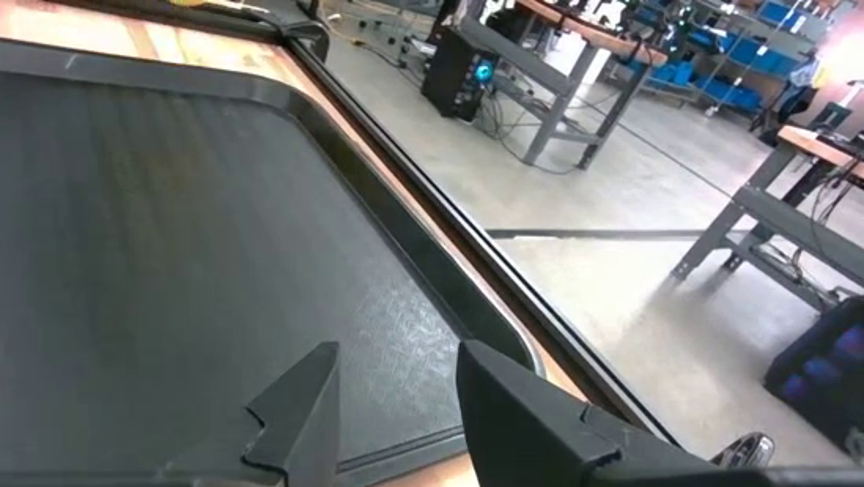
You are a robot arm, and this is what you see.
Looking at the image, does the tray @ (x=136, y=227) sit to the right of the end effector? Answer: no
How far is the tray beyond where the jaws currently end, along the gripper axis? Answer: Approx. 221 millimeters.
